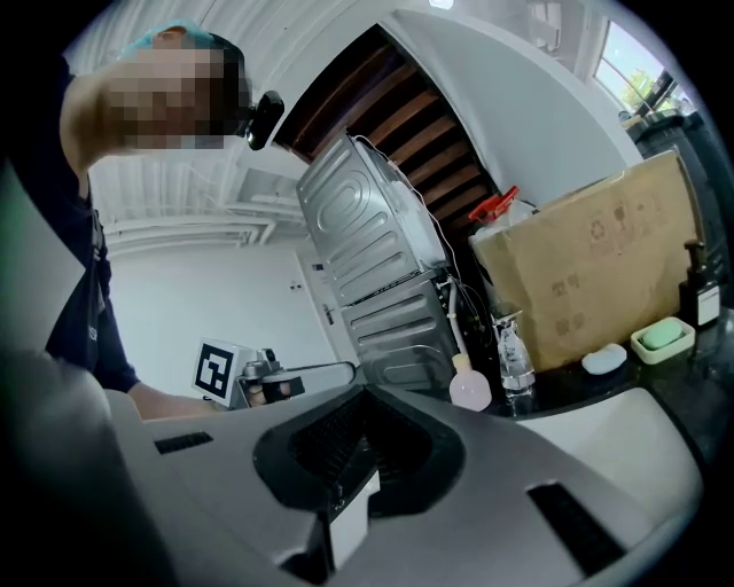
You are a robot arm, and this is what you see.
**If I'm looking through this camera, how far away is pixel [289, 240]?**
I'd say 246.9 centimeters.

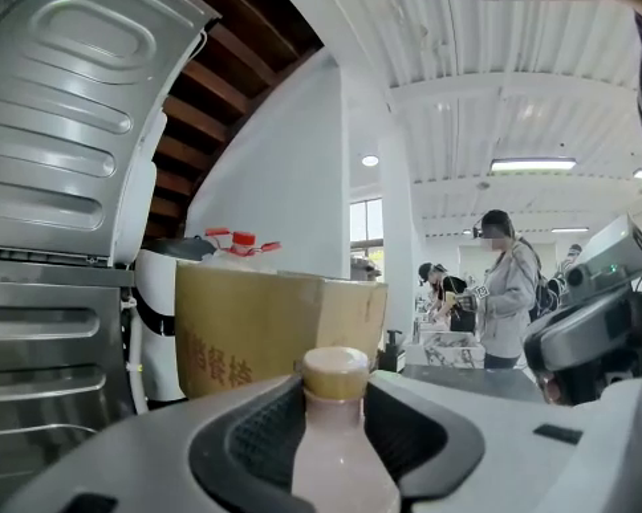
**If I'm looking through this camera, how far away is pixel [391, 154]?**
I'd say 179.9 centimeters.

